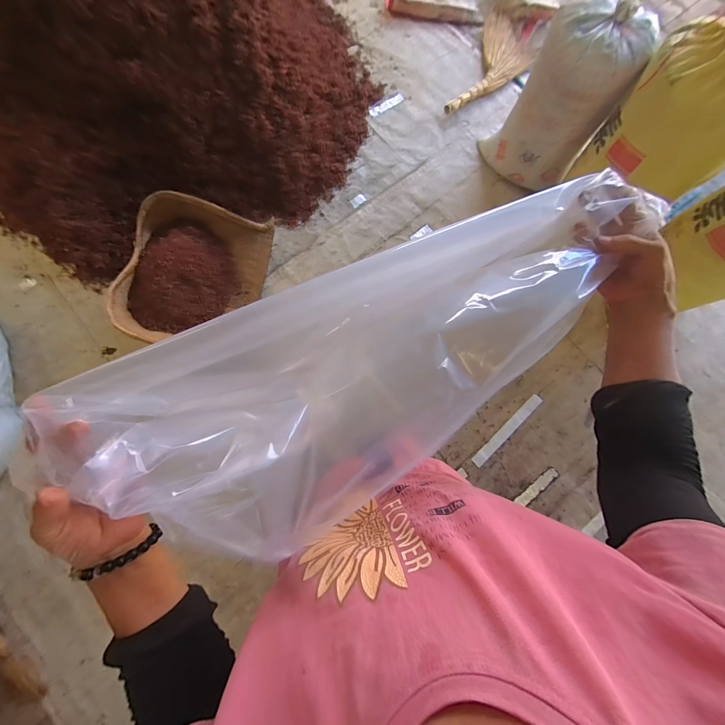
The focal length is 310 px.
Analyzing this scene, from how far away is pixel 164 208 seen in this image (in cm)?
132.9

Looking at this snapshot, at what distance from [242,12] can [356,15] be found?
0.950 m

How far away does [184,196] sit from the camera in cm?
132.4

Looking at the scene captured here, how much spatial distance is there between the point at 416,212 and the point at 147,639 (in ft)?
5.654

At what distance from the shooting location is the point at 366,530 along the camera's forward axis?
0.322 m

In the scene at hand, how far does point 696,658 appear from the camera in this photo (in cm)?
15.8

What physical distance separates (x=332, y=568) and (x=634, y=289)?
44.7cm

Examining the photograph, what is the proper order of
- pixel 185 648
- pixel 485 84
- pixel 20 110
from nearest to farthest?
pixel 185 648 → pixel 20 110 → pixel 485 84

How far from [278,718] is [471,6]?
2.927 metres

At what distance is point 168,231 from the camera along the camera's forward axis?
1361 mm

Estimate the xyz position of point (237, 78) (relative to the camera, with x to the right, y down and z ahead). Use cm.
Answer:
(-52.7, -119.7, 128.7)

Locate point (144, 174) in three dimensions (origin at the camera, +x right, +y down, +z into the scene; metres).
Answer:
(-0.988, -0.854, 1.385)

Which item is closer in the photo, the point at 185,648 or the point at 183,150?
the point at 185,648

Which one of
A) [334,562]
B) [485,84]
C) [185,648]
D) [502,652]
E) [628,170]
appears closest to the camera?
[502,652]

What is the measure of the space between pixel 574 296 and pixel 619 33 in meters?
1.299

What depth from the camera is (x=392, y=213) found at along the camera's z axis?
1.557 metres

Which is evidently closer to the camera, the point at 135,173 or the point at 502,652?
the point at 502,652

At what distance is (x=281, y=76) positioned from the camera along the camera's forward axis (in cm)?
135.6

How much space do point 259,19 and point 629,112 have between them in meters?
1.460

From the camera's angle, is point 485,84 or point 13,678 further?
point 485,84

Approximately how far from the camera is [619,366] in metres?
0.381

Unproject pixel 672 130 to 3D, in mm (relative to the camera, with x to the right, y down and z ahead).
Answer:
(1013, -757, 997)

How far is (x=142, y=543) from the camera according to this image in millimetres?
300
